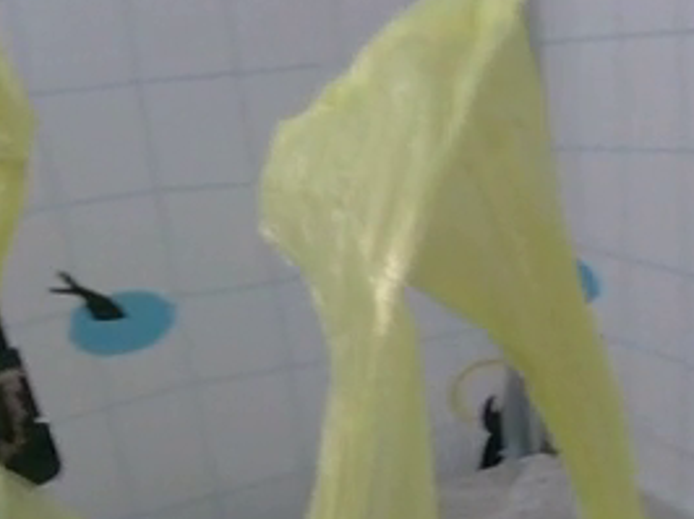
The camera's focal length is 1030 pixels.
How far from the camera would you say the surface at (690, 56) is? Tell me briefly. Answer: About 0.747 m from the camera.
How far from the camera would you say the surface at (58, 296) is? Answer in a sentence. Answer: It's about 0.813 m away.
How much distance separates the camera from the surface at (176, 288)? Tell me briefly. Answer: Close to 0.849 m.
Estimate the distance between the camera and the surface at (43, 340). Answer in a sentence. Answer: I'd estimate 0.812 m.
0.4 m: is the surface at (50, 408) farther than that from the camera? Answer: yep
How far does the camera sit from the surface at (272, 110)? Tell me briefly. Answer: Roughly 0.862 m.
Determine whether the surface at (202, 447) is positioned at a distance of less than 0.4 m from the camera. Answer: nope
How far apart are the surface at (43, 340) and the surface at (58, 296) in real space, point to point? Answer in a sentence. Answer: They're about 0.037 m apart.
